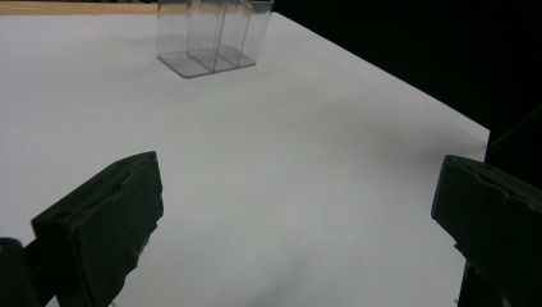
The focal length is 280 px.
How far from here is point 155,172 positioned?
8.6 cm

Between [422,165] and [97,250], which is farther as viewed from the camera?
[422,165]

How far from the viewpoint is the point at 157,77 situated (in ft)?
0.990

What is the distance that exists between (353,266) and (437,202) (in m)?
0.129

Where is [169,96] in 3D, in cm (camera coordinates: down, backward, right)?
(-5.8, -28.2, -10.3)

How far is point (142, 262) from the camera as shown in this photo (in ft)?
0.514

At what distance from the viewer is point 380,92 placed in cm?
46.2

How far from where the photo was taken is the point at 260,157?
25.3cm

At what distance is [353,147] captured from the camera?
31.3 centimetres

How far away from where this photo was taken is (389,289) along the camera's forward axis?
19.1 cm

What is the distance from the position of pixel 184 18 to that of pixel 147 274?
254 mm

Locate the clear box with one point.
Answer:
(214, 35)

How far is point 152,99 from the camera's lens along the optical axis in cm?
27.1

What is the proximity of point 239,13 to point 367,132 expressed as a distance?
208 mm

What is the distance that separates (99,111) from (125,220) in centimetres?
20.6

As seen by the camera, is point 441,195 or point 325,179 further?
point 325,179

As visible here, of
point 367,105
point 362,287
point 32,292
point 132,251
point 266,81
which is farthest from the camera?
point 367,105

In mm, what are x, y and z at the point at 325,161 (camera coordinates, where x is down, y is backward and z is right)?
(8, -278, 54)
